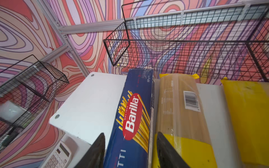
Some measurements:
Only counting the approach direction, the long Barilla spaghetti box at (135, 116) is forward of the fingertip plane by 0.062 m.
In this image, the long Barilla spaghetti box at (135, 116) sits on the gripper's right.
